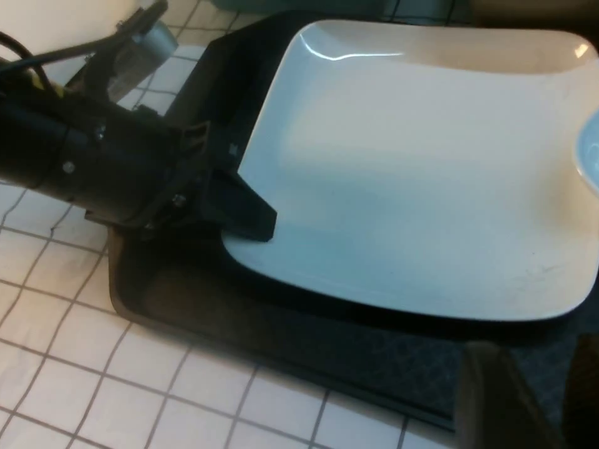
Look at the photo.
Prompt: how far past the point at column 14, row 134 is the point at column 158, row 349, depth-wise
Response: That's about 95 millimeters.

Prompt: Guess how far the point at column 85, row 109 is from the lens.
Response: Looks like 303 millimeters.

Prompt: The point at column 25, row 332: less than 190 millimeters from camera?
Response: no

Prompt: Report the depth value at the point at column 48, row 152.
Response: Depth: 297 millimeters.

